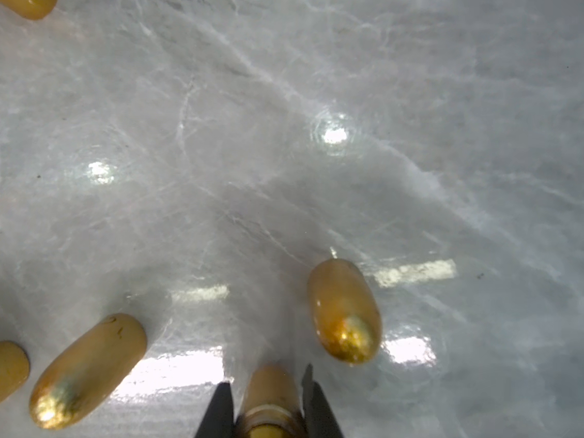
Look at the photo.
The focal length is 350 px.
At what distance from the camera does the bullet-shaped gold cap at (99, 359) appear? Answer: 10.4 cm
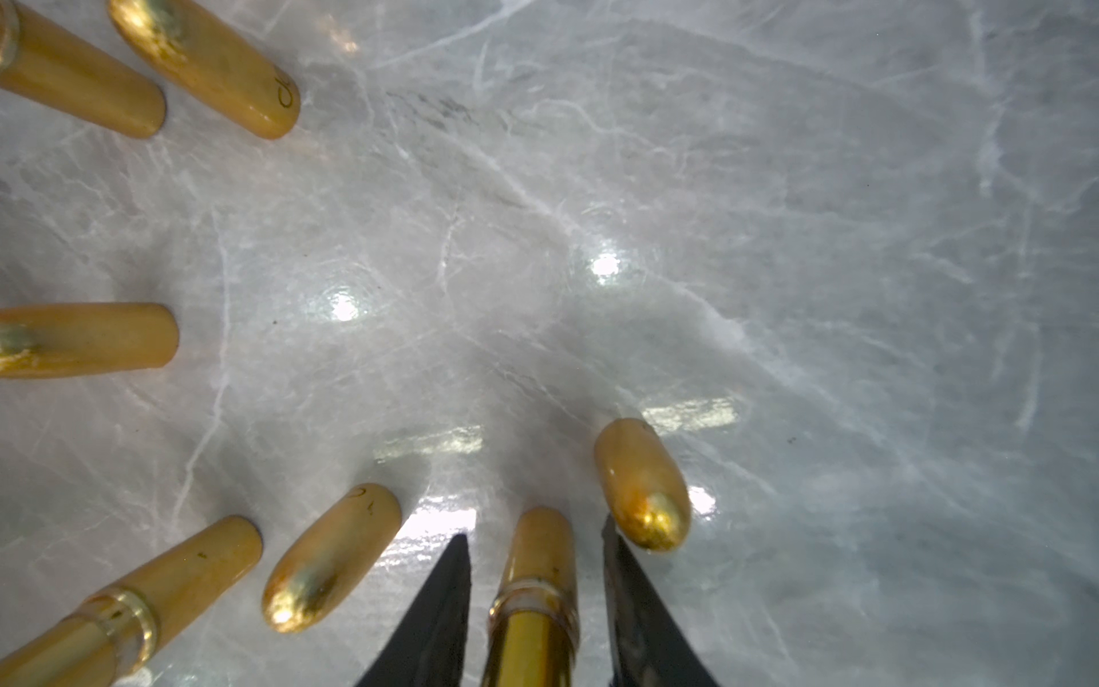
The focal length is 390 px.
At what distance from the camera does the bullet-shaped gold cap at (326, 561) appear? Answer: 9.2 cm
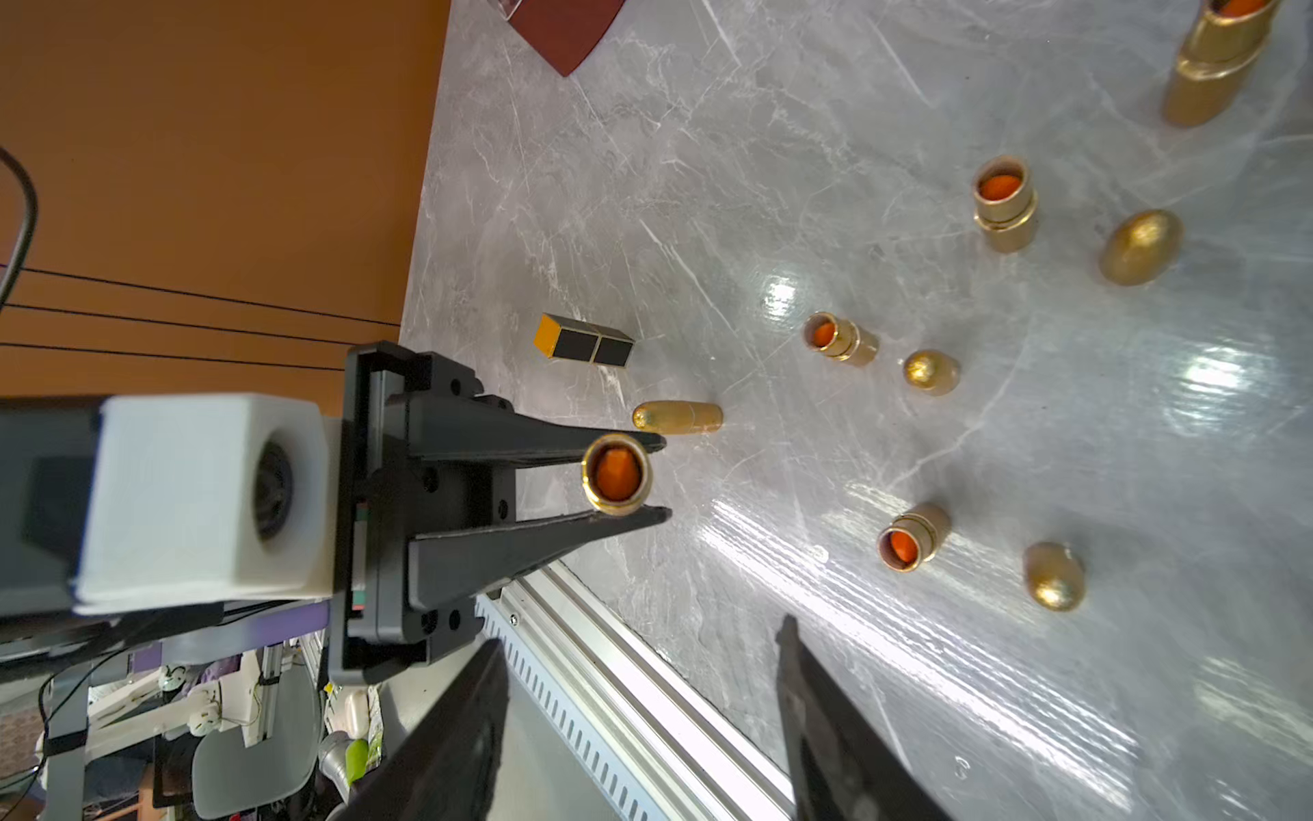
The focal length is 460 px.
At what distance from the camera does the gold bullet-shaped cap at (1142, 249) appear? Answer: 15.6 cm
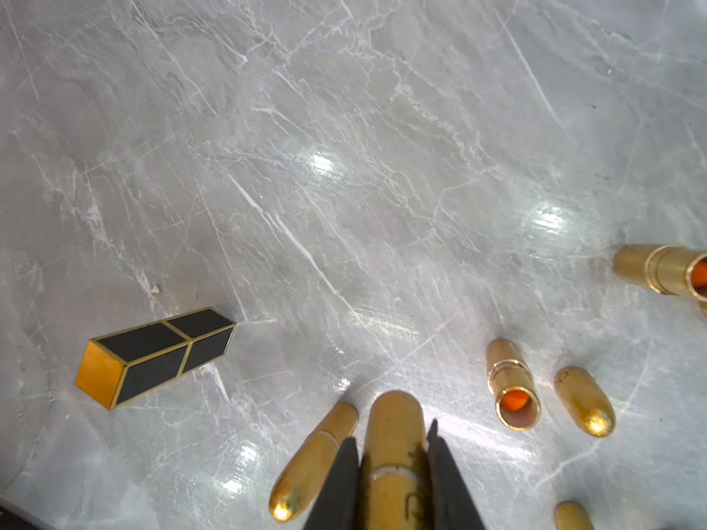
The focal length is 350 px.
At what distance from the camera does the black-and-gold box at (136, 359) appear? Answer: 15.8 cm
